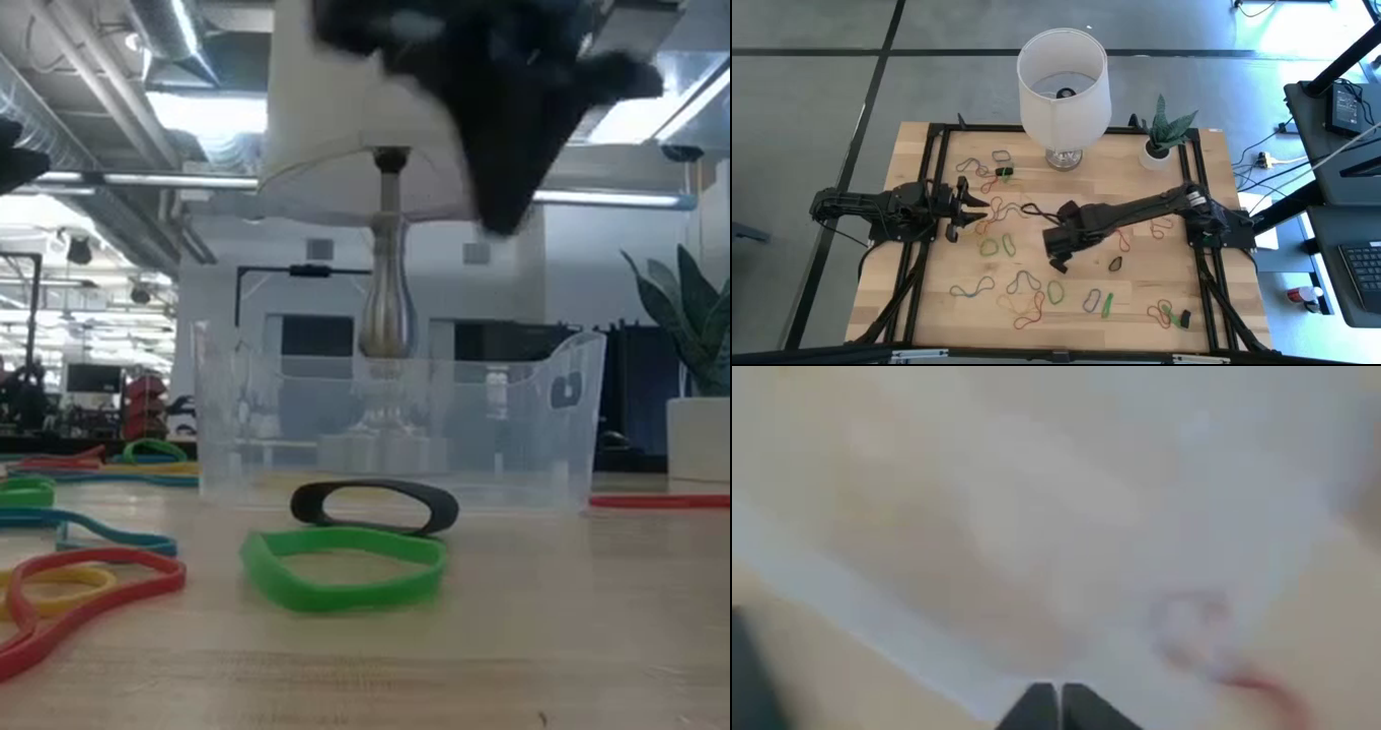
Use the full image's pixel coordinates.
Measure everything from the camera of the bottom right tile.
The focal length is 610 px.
<question>I'd like the distance from the camera to the bin at column 962, row 481.</question>
<answer>23.7 centimeters</answer>
<question>Give me the range from the camera to the point at column 972, row 554.</question>
<answer>23.8 centimeters</answer>
<question>In three-dimensional space, how far apart are the bin at column 962, row 481 and the point at column 972, row 554?</question>
<answer>2.9 centimeters</answer>
<question>Need depth of the point at column 859, row 626 from the camera.</question>
<answer>23.0 centimeters</answer>
<question>From this vantage point, how far off is the point at column 895, row 468?</question>
<answer>23.1 centimeters</answer>
